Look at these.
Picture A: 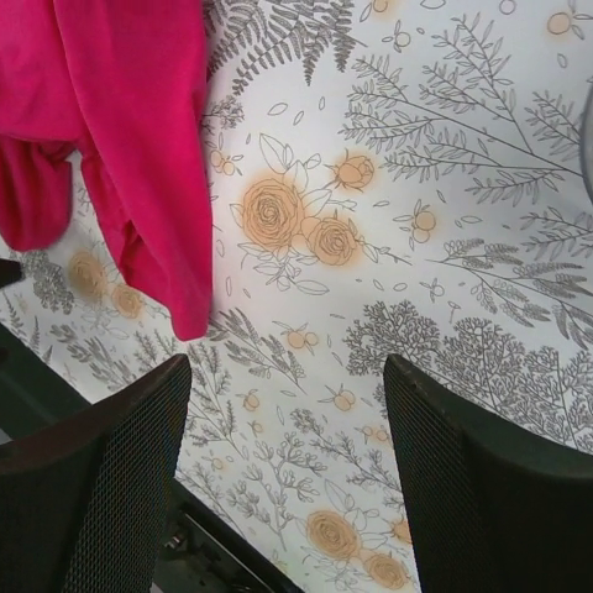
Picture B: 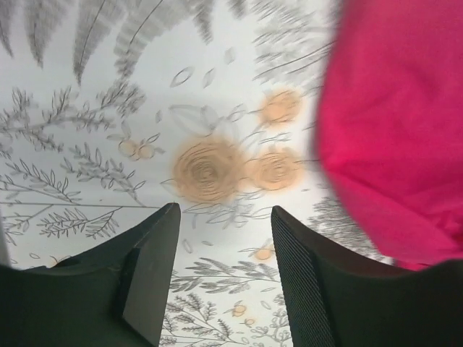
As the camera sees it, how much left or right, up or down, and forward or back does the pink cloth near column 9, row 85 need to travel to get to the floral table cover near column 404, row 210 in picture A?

right by 21.9 centimeters, then down by 7.7 centimeters, then back by 2.7 centimeters

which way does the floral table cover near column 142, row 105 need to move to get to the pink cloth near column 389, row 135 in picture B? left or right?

right

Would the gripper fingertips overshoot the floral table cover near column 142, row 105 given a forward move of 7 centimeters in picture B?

yes

